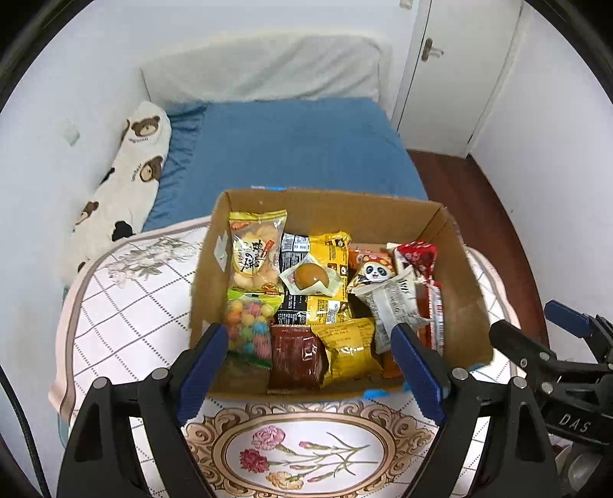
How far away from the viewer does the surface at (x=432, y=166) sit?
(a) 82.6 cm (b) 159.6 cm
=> (b)
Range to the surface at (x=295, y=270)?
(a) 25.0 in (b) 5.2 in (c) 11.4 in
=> (c)
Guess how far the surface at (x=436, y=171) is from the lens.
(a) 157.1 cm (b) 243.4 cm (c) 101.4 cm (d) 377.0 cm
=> (a)
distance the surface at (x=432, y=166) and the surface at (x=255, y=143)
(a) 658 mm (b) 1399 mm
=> (b)
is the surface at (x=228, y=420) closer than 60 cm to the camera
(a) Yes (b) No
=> (a)
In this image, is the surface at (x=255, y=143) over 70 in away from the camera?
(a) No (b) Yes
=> (a)
